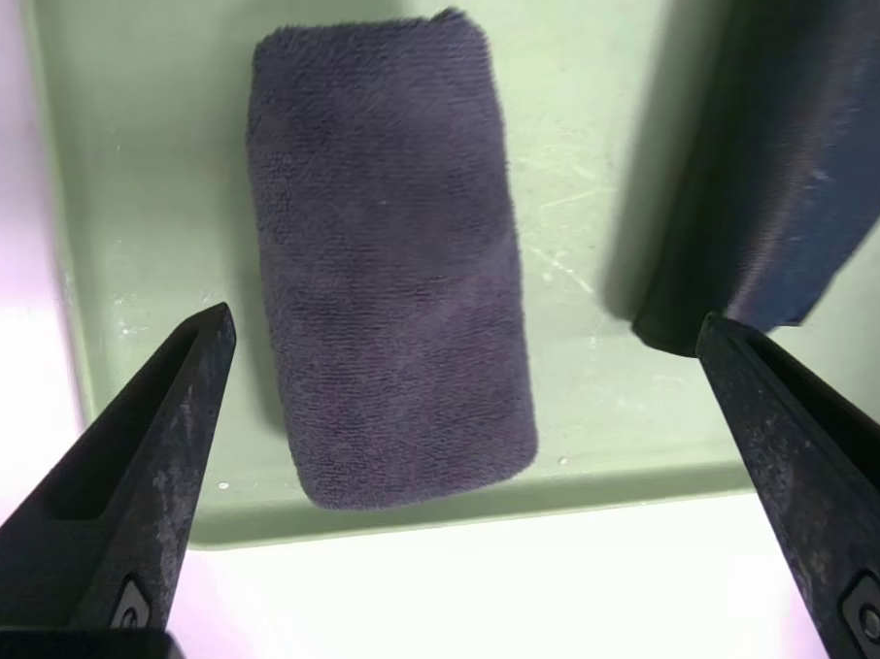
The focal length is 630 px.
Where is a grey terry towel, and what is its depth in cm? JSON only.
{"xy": [375, 125], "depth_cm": 13.8}
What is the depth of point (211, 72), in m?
0.16
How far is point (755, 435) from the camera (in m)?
0.10
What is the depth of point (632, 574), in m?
0.27
